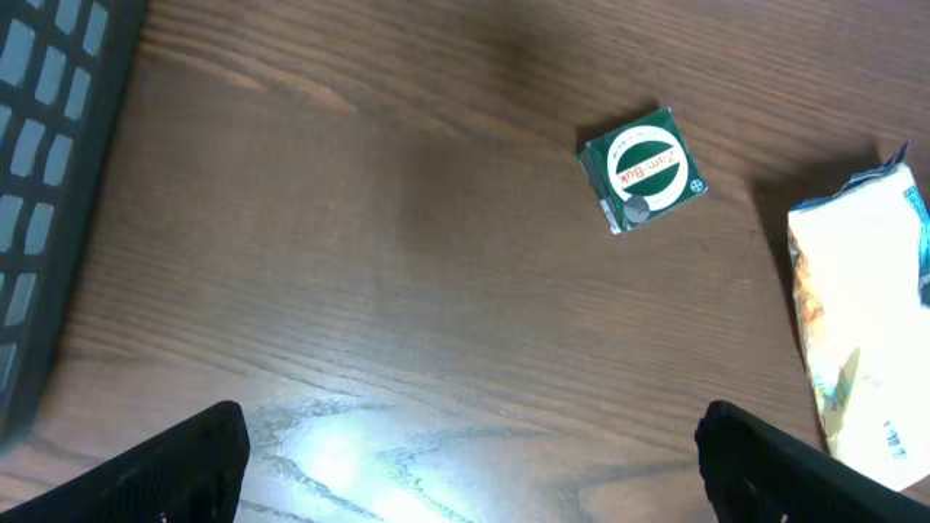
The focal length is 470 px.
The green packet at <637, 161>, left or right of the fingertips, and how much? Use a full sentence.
The side offset from the fingertips to the green packet at <637, 161> works out to 10.9 cm to the right.
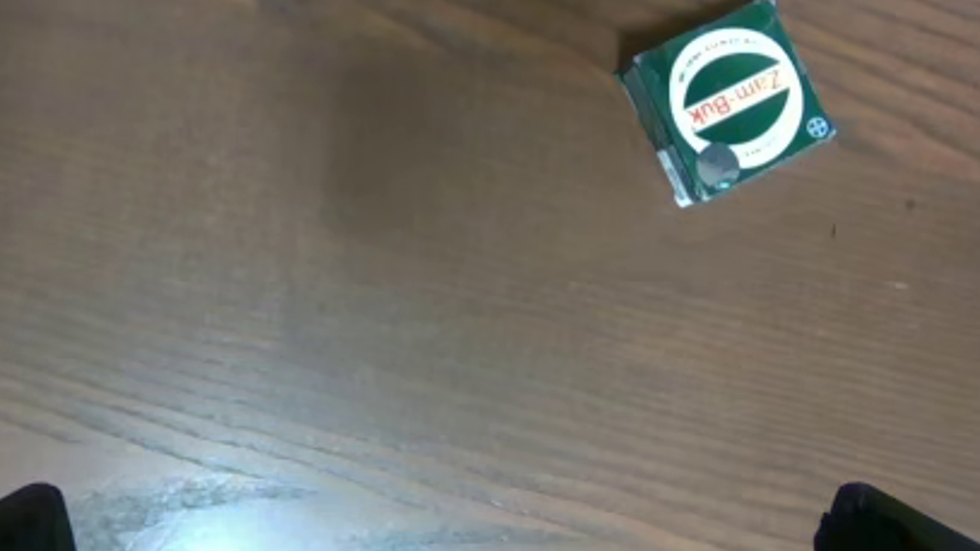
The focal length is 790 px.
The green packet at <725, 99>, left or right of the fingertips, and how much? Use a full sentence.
The side offset from the fingertips to the green packet at <725, 99> works out to 11.2 cm to the right.
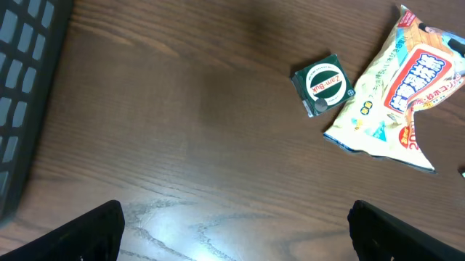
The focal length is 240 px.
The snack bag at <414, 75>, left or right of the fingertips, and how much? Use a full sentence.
The side offset from the fingertips to the snack bag at <414, 75> works out to 21.9 cm to the right.
